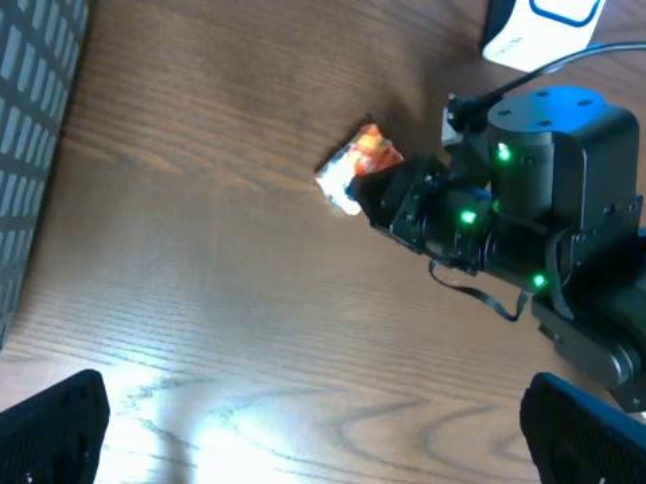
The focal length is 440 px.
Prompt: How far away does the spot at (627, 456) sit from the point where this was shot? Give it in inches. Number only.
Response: 2.6

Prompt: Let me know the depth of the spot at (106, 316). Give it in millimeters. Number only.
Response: 382

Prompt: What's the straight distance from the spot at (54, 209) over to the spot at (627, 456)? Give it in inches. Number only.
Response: 16.4

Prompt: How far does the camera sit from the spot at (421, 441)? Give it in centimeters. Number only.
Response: 45.8

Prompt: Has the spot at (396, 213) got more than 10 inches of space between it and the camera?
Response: yes

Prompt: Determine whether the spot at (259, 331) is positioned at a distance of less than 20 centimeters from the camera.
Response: no

